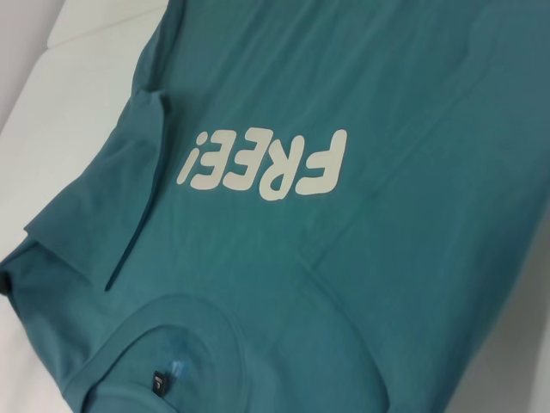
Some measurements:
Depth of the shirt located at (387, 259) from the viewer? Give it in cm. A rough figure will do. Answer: 30
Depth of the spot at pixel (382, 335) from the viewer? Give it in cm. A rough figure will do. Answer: 28
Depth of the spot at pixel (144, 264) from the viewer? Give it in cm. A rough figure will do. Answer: 45
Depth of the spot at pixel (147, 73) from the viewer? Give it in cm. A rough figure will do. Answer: 58
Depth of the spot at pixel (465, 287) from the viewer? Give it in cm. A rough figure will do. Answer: 26
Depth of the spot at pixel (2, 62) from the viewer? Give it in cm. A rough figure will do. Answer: 85
